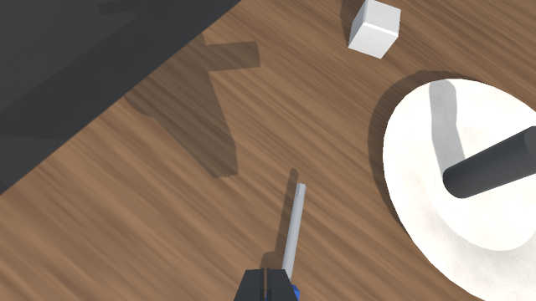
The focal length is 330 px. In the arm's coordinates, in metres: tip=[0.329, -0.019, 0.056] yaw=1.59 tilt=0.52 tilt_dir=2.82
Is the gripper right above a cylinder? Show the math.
Cylinder: pixel (493, 165)
Spot straight below the gripper: (244, 286)
Gap right in the image ≈ 0.153 m
Gap up in the image ≈ 0.068 m
Image right, in the arm's axes = (cos(yaw), sin(yaw)) = (cos(1.59), sin(1.59)) = (-0.019, 1.000)
Image up, in the arm's axes = (-sin(yaw), cos(yaw)) = (-1.000, -0.019)
Move = gap right × image right + gap up × image up = 0.153 × (-0.019, 1.000) + 0.068 × (-1.000, -0.019) = (-0.071, 0.152) m
Target = tip + move = (0.329, -0.019) + (-0.071, 0.152) = (0.258, 0.133) m
Distance to move = √((-0.071)² + 0.152²) = 0.168 m
Lined up (within 0.02 m)? 0.168 ≥ 0.02, so no
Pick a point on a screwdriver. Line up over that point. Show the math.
Screwdriver: pixel (293, 234)
Spot straight below the gripper: (244, 286)
Gap right in the image ≈ 0.029 m
Gap up in the image ≈ 0.029 m
Image right, in the arm's axes = (cos(yaw), sin(yaw)) = (cos(1.59), sin(1.59)) = (-0.019, 1.000)
Image up, in the arm's axes = (-sin(yaw), cos(yaw)) = (-1.000, -0.019)
Move = gap right × image right + gap up × image up = 0.029 × (-0.019, 1.000) + 0.029 × (-1.000, -0.019) = (-0.030, 0.028) m
Target = tip + move = (0.329, -0.019) + (-0.030, 0.028) = (0.299, 0.009) m
Distance to move = √((-0.030)² + 0.028²) = 0.041 m
Lined up before the move (within 0.02 m)? 0.041 ≥ 0.02, so no
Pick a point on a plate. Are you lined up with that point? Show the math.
Plate: pixel (448, 224)
Spot straight below the gripper: (244, 286)
Gap right in the image ≈ 0.149 m
Gap up in the image ≈ 0.040 m
Image right, in the arm's axes = (cos(yaw), sin(yaw)) = (cos(1.59), sin(1.59)) = (-0.019, 1.000)
Image up, in the arm's axes = (-sin(yaw), cos(yaw)) = (-1.000, -0.019)
Move = gap right × image right + gap up × image up = 0.149 × (-0.019, 1.000) + 0.040 × (-1.000, -0.019) = (-0.043, 0.148) m
Target = tip + move = (0.329, -0.019) + (-0.043, 0.148) = (0.286, 0.129) m
Distance to move = √((-0.043)² + 0.148²) = 0.154 m
Lined up (within 0.02 m)? 0.154 ≥ 0.02, so no
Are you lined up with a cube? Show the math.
Cube: pixel (374, 28)
Spot straight below the gripper: (244, 286)
Gap right in the image ≈ 0.101 m
Gap up in the image ≈ 0.192 m
Image right, in the arm's axes = (cos(yaw), sin(yaw)) = (cos(1.59), sin(1.59)) = (-0.019, 1.000)
Image up, in the arm's axes = (-sin(yaw), cos(yaw)) = (-1.000, -0.019)
Move = gap right × image right + gap up × image up = 0.101 × (-0.019, 1.000) + 0.192 × (-1.000, -0.019) = (-0.194, 0.097) m
Target = tip + move = (0.329, -0.019) + (-0.194, 0.097) = (0.135, 0.078) m
Distance to move = √((-0.194)² + 0.097²) = 0.217 m
Lined up (within 0.02 m)? 0.217 ≥ 0.02, so no
